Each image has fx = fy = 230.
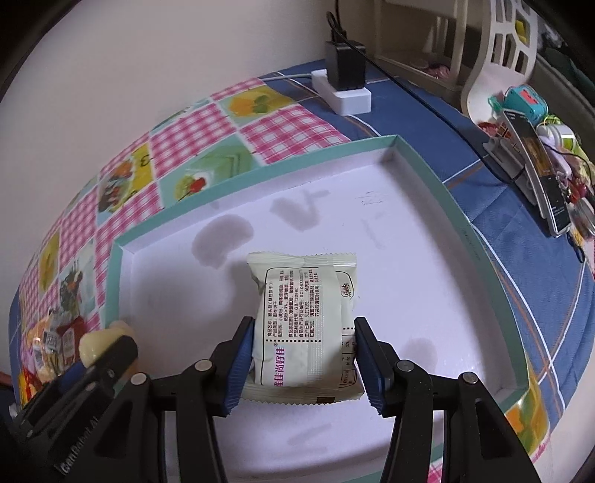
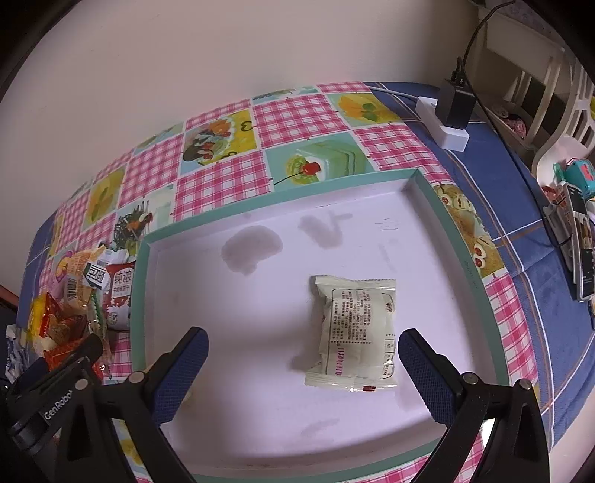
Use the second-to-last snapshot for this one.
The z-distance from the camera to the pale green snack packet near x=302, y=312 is 4.3 in.
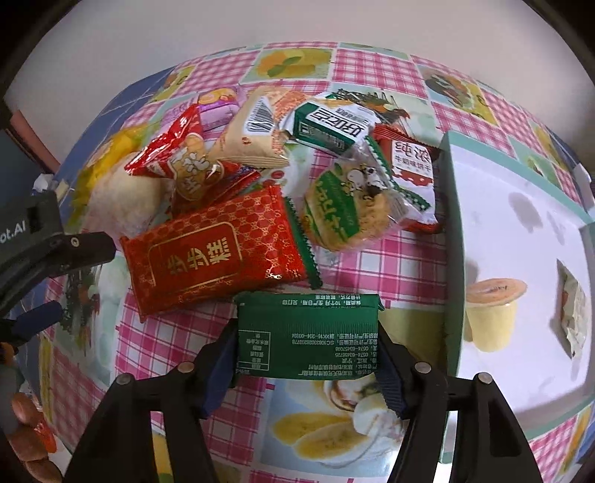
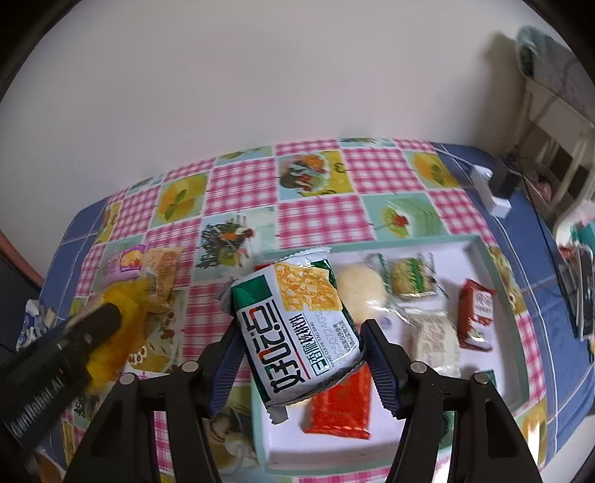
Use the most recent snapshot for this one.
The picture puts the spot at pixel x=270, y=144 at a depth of 16.5 in.
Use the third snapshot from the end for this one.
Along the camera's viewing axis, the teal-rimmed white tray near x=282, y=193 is 7.8 in out.
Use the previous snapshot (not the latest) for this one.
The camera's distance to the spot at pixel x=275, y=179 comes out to 6.4 in.
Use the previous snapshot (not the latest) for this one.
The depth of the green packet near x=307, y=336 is 3.7 in.
